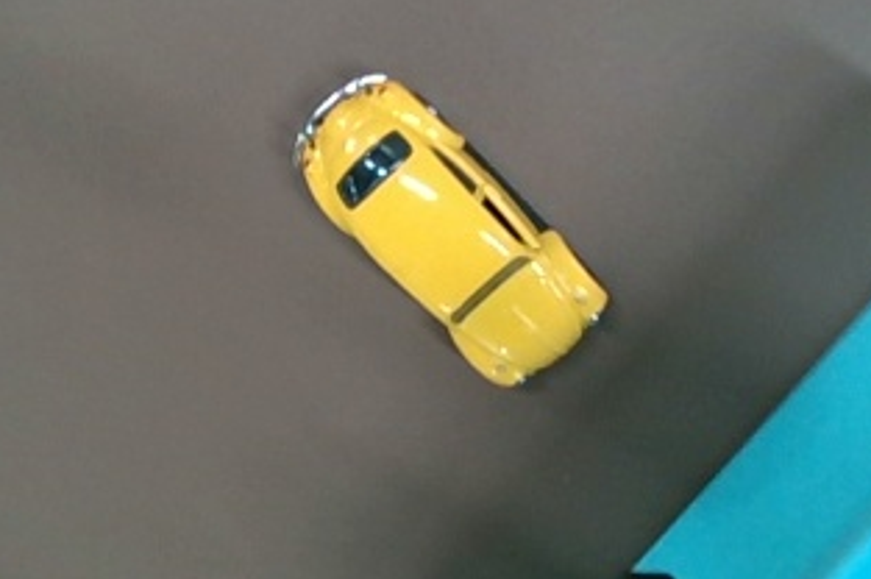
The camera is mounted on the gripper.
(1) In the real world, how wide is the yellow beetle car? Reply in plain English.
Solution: I'd say 1.7 inches.
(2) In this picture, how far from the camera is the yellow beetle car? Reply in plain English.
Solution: I'd say 12.5 inches.
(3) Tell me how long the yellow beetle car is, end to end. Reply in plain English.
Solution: Probably 4.2 inches.
